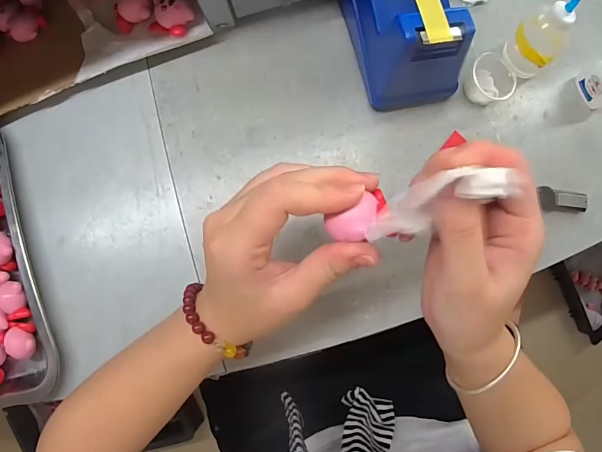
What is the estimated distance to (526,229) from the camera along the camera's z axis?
0.609 ft

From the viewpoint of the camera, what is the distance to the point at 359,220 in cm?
20.4

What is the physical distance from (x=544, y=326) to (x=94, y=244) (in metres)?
1.137

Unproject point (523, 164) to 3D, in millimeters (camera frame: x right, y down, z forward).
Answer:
(105, -27, 181)

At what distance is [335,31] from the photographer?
0.323 meters

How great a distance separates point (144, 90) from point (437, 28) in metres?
0.238

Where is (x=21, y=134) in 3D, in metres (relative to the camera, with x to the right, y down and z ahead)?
(-0.255, -0.080, 0.325)

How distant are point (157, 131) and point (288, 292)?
0.189 metres

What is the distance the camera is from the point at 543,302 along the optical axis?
1022mm

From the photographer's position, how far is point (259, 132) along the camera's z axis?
0.323 metres

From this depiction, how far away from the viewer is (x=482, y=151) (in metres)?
0.180

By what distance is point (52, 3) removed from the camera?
309mm

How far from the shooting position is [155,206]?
319 millimetres

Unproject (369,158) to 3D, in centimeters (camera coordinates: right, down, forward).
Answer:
(5.2, -5.1, 31.8)

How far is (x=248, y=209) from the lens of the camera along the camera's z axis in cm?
19.5
